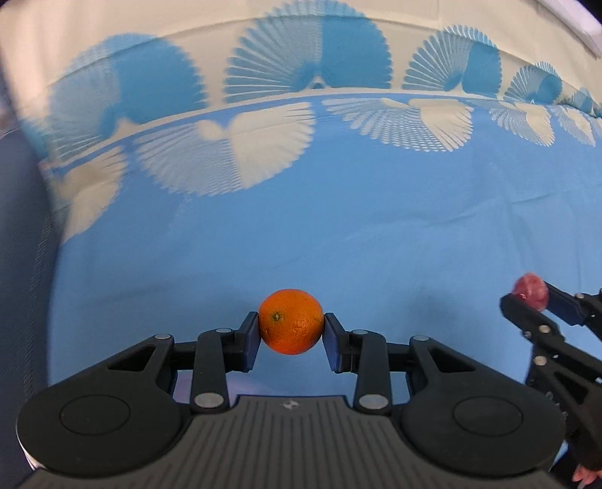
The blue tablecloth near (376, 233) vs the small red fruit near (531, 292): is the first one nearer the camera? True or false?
false
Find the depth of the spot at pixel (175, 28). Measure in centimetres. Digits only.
26.5
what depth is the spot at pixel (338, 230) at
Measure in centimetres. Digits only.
31.0
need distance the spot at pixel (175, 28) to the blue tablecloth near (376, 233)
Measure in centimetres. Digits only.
38.4
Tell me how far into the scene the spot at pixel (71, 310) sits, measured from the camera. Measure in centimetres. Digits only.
27.1
